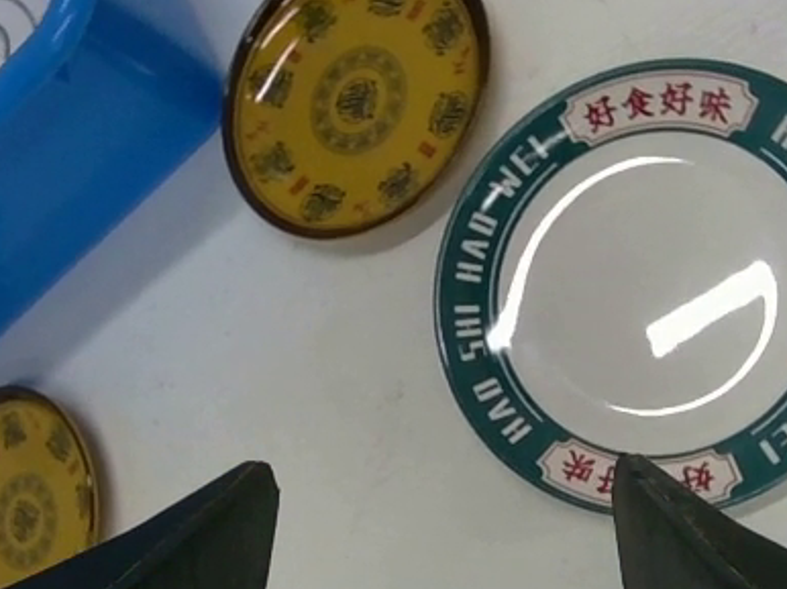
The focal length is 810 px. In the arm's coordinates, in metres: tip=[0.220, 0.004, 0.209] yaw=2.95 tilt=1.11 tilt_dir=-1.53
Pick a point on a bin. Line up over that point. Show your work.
Bin: pixel (1, 180)
Going straight down, the gripper lands at: (663, 493)
Offset right in the picture ≈ -0.276 m
Offset up in the picture ≈ 0.148 m
Picture right, in the arm's axes = (cos(yaw), sin(yaw)) = (cos(2.95), sin(2.95)) = (-0.982, 0.190)
Picture up, in the arm's axes = (-sin(yaw), cos(yaw)) = (-0.190, -0.982)
Move = offset right × picture right + offset up × picture up = -0.276 × (-0.982, 0.190) + 0.148 × (-0.190, -0.982) = (0.243, -0.198) m
New position = tip + move = (0.220, 0.004) + (0.243, -0.198) = (0.463, -0.194) m
Length of the move = √(0.243² + (-0.198)²) = 0.313 m
Lined up to begin with (within 0.02 m)? 0.313 ≥ 0.02, so no
